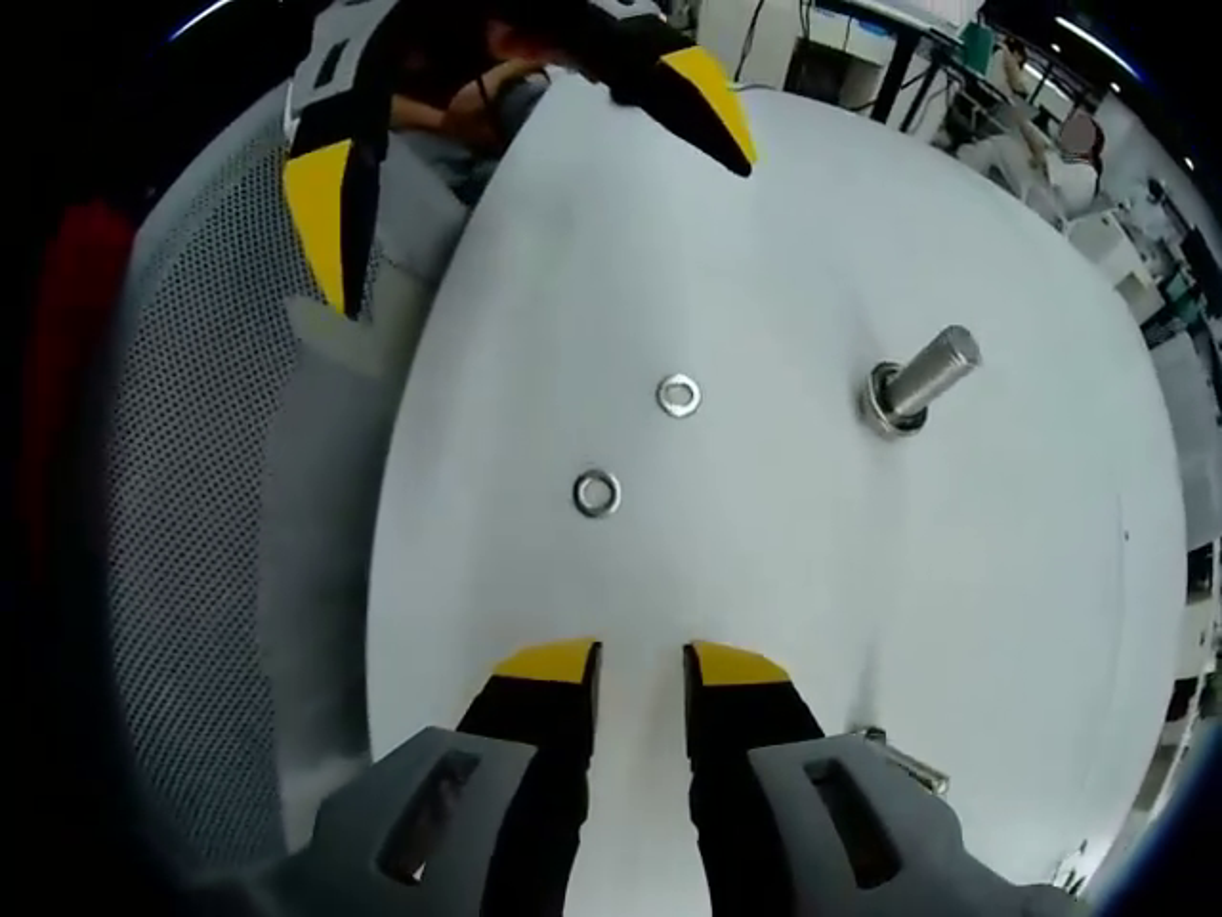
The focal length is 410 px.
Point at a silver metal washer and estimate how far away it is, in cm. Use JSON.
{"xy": [596, 488], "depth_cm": 16.1}
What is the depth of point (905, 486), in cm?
16.0
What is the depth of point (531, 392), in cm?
17.3
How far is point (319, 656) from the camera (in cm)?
15.7
